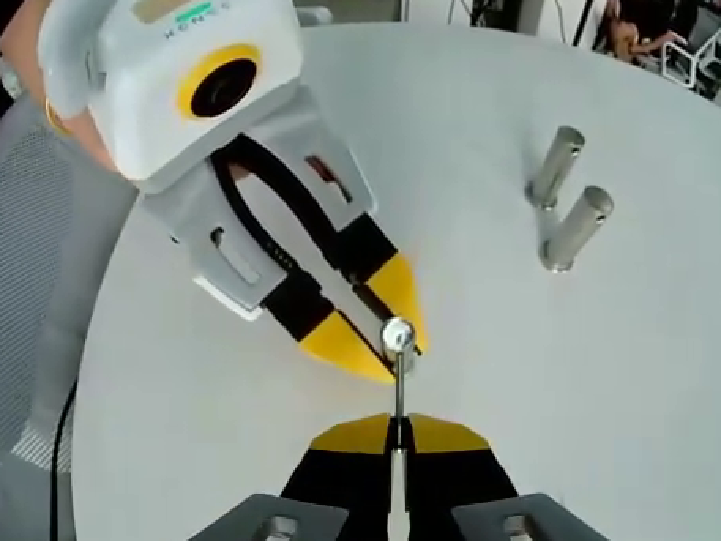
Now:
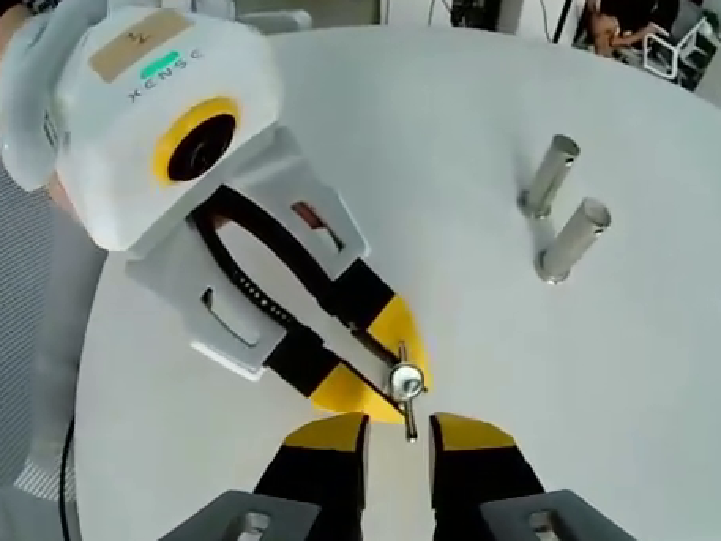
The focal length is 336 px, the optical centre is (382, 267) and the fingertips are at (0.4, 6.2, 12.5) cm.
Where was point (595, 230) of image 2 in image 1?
[598, 216]
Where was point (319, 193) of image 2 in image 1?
[332, 147]
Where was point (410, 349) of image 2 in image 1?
[406, 307]
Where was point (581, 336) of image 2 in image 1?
[583, 327]
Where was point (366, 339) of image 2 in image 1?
[364, 294]
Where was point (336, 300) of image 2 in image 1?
[339, 251]
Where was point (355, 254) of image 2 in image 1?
[362, 209]
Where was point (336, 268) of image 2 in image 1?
[342, 220]
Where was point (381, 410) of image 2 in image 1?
[369, 370]
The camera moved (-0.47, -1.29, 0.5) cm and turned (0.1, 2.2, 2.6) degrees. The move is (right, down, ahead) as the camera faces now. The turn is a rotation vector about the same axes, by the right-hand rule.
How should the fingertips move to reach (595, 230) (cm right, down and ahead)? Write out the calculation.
Match in image 1: (598, 216)
Lens distortion: too large to triangulate
Depth ≈ 15.2 cm
Right of the camera ≈ 11.3 cm
Down from the camera ≈ -2.0 cm
Offset = (right, down, depth) − fingertips = (11.3, -2.0, 15.2) − (0.4, 6.2, 12.5) = (10.9, -8.2, 2.7) cm
Between the fingers? no
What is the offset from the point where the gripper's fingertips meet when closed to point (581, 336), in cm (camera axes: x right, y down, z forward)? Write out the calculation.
Match in image 1: (583, 327)
Lens distortion: too large to triangulate
Depth ≈ 18.6 cm
Right of the camera ≈ 12.8 cm
Down from the camera ≈ 4.4 cm
Offset = (right, down, depth) − fingertips = (12.8, 4.4, 18.6) − (0.4, 6.2, 12.5) = (12.4, -1.8, 6.1) cm
Between the fingers? no
